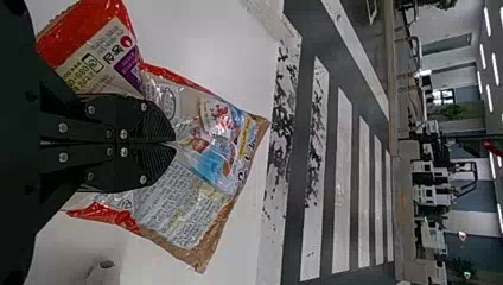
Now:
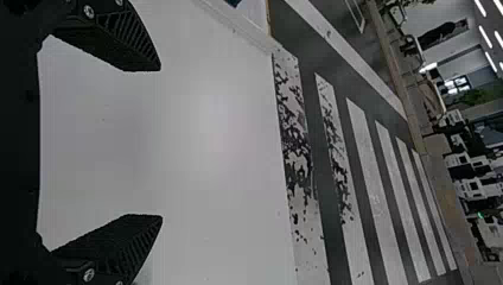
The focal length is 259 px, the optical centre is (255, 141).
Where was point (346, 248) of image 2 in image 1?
[304, 229]
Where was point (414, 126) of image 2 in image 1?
[394, 128]
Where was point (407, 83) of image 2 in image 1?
[399, 85]
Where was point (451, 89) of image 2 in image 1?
[436, 99]
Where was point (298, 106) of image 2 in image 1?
[291, 86]
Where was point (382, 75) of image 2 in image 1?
[378, 71]
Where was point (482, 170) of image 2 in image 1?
[440, 180]
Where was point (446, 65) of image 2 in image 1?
[439, 75]
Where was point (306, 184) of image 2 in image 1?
[281, 165]
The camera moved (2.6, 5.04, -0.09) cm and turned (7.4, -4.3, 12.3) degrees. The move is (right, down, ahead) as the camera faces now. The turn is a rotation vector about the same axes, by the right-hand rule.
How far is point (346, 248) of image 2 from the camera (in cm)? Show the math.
Match in image 1: (304, 229)
Lens distortion: small
Corrected for the turn = (304, 229) rotated by (-7.4, 4.3, -12.3) degrees = (350, 254)
Shift in y = 254 − 248 = 6 px, too small to triangulate
Depth by eye ≈ 214.8 cm
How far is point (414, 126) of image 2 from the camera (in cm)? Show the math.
Match in image 1: (394, 128)
Lens distortion: small
Corrected for the turn = (394, 128) rotated by (-7.4, 4.3, -12.3) degrees = (416, 129)
Shift in y = 129 − 126 = 3 px, too small to triangulate
Depth by eye ≈ 574.4 cm
